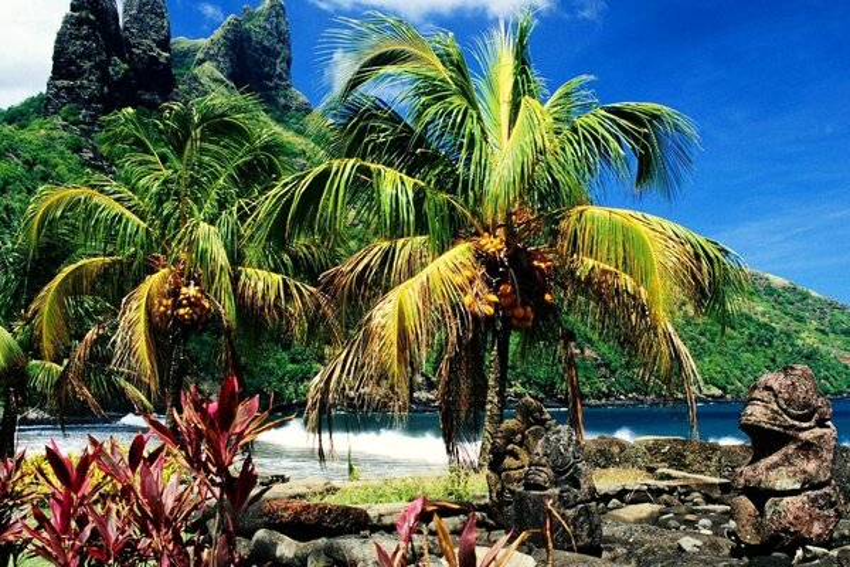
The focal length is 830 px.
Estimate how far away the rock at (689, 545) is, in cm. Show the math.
Opposite edges: (677, 540), (701, 549)
Real size ≈ 20.4 cm
Size in the image = √((701 − 677)² + (549 − 540)²) = 26 px
Distance = focal length × real size ÷ size in the image = 830 × 20.4 ÷ 26 = 651.2 cm
